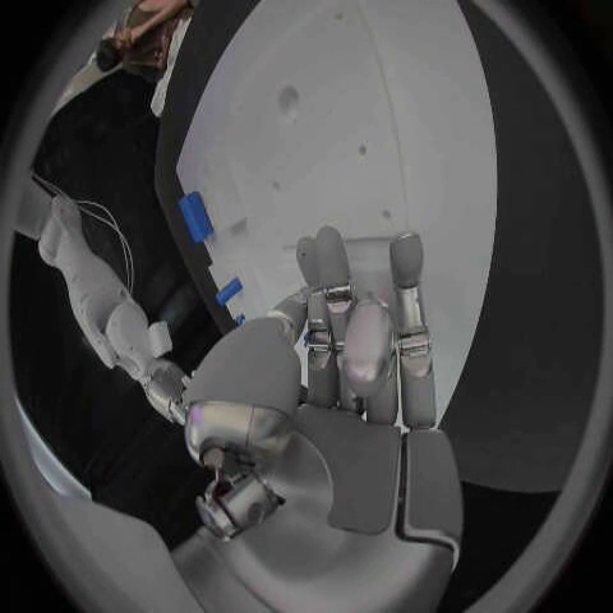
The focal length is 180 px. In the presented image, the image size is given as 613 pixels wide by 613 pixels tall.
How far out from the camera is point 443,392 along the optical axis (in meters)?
0.125

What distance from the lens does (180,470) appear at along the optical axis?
1.892 feet

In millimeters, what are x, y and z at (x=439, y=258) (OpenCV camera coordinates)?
(76, -24, 84)

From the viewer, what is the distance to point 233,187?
0.476 feet

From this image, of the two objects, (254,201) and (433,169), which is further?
(254,201)

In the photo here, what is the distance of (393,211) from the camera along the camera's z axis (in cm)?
8.4

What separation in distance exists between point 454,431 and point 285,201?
25.9 cm

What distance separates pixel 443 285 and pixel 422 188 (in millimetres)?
49

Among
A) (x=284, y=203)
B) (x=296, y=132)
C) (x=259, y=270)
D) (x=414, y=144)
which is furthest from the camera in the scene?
(x=259, y=270)

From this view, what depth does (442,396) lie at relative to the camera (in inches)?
5.01

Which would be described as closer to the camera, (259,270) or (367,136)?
(367,136)

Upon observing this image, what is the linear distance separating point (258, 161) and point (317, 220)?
0.210ft

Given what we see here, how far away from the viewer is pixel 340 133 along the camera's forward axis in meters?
0.078

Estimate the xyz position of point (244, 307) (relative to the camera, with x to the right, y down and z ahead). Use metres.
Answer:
(-0.107, -0.003, 0.273)

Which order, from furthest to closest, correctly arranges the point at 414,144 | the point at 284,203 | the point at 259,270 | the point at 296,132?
the point at 259,270 → the point at 284,203 → the point at 296,132 → the point at 414,144

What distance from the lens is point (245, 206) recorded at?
151 millimetres

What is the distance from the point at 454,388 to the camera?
11.6cm

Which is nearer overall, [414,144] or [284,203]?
[414,144]

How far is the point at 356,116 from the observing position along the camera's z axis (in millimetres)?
69

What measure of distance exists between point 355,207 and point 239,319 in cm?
25.2

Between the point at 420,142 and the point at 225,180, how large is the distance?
0.547 feet

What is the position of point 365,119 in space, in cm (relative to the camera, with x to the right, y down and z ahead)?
(2.9, -7.9, 6.7)

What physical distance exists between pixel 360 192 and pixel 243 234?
13.7cm
